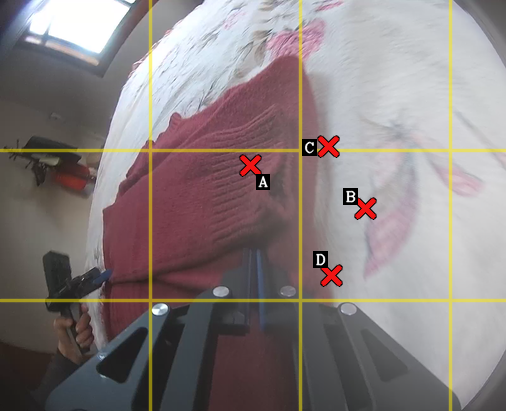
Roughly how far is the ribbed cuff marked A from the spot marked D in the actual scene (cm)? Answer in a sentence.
The estimated distance from the spot marked D to the ribbed cuff marked A is 8.1 cm.
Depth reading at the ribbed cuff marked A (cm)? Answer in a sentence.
Measured from the camera, the ribbed cuff marked A is 11.7 cm away.
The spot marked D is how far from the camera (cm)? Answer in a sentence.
The spot marked D lies at roughly 9.6 cm from the camera.
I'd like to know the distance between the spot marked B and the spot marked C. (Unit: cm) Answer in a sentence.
The distance of the spot marked B from the spot marked C is about 4.5 cm.
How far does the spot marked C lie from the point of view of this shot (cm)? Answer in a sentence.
The range from the camera to the spot marked C is 11.1 cm.
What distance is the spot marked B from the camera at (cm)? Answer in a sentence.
The spot marked B is at a depth of 9.2 cm.
